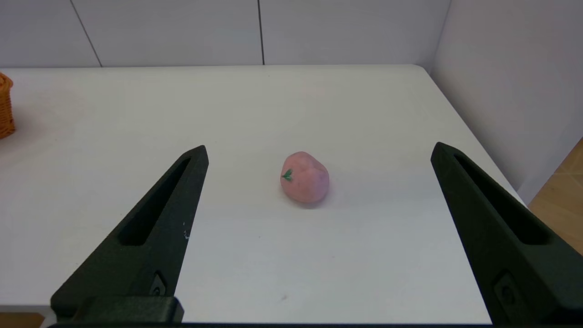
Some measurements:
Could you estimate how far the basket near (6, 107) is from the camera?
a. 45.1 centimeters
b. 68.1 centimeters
a.
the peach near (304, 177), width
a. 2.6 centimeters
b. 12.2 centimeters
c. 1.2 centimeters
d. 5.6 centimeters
d.
